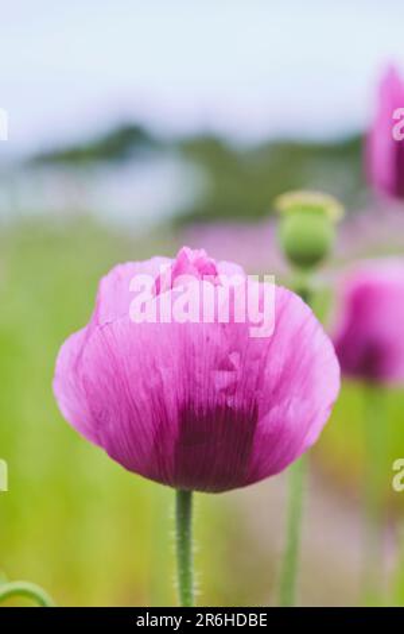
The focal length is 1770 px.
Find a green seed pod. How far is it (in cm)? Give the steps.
Position in the image: (307, 227)
Endpoints: (303, 267), (310, 192)
Span in the image = √((310 - 303)² + (267 - 192)²) = 75 px
Real span ≈ 3.0 cm
Distance from the camera = focal length · real span / span in the image = 1770 · 3.0 / 75 = 70.8 cm
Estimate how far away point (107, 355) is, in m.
0.522
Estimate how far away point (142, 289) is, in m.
0.532
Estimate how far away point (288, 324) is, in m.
0.521
